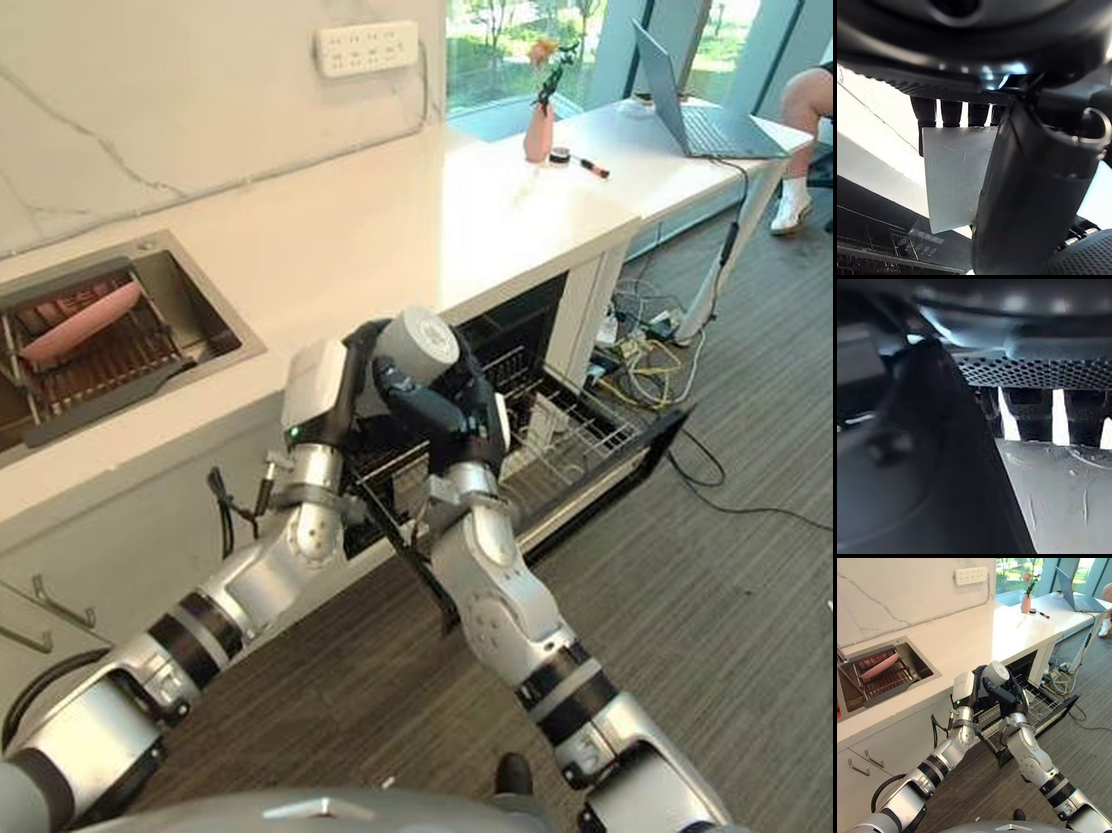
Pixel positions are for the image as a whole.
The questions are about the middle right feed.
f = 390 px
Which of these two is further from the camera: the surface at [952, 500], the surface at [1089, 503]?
the surface at [1089, 503]
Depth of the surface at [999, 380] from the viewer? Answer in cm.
8.2 centimetres
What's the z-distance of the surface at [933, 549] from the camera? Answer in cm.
5.3 centimetres
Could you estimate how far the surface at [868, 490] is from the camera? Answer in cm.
4.9 centimetres
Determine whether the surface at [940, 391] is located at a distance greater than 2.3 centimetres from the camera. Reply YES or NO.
YES
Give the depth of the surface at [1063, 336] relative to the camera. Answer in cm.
5.4 centimetres
